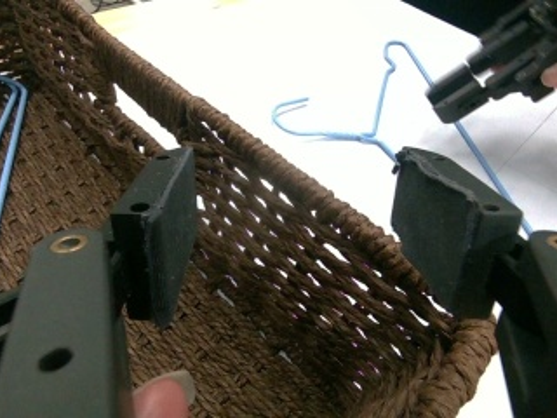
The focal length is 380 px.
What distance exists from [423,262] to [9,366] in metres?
0.09

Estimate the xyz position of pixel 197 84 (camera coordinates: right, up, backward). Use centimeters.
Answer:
(-8.1, 12.4, -37.4)

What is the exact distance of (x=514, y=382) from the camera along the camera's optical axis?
0.234ft

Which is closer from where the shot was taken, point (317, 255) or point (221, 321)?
point (317, 255)

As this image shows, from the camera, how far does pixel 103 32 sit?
205 millimetres

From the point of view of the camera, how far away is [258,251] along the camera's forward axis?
0.595 ft

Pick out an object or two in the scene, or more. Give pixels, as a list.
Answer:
- loose hanger [355,134]

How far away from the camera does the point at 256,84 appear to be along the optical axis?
1.278 feet

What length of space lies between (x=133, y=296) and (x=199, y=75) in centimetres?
34.3

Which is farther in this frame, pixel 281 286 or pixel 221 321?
pixel 221 321

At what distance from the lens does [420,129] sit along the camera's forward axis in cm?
38.1

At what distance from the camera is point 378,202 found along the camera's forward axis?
0.31 m

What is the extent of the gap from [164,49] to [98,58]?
21.2 cm

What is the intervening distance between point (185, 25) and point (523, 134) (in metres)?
0.40

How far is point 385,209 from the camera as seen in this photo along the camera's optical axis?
303 mm

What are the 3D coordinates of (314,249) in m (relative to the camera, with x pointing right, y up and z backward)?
(0.014, -0.017, -0.154)

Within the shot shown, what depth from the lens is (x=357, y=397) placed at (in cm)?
18.1

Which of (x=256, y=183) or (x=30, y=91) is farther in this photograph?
(x=30, y=91)
